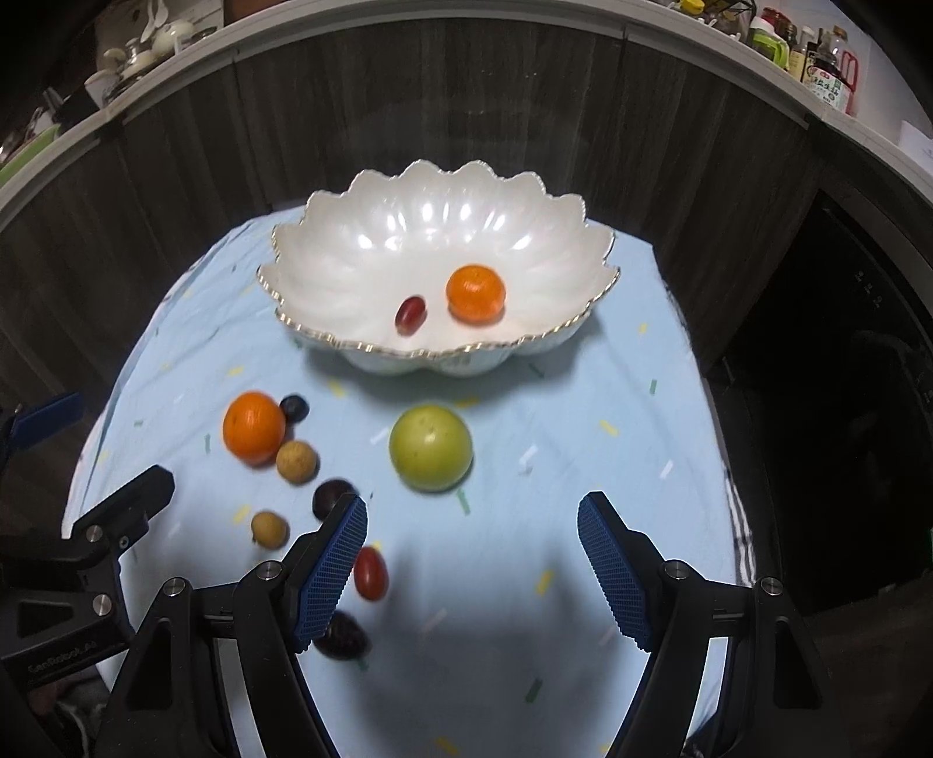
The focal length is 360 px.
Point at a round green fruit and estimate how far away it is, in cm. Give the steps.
Position in the image: (431, 447)
Endpoints: (425, 405), (436, 493)
Span in pixels = √((436 − 425)² + (493 − 405)²) = 89 px
Real span ≈ 4.9 cm
Depth = focal length × real span ÷ span in pixels = 360 × 4.9 ÷ 89 = 19.8 cm
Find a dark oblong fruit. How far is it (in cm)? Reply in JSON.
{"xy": [343, 637], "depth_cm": 14.3}
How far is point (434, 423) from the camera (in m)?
0.189
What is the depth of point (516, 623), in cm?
16.6
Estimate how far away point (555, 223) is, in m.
0.307
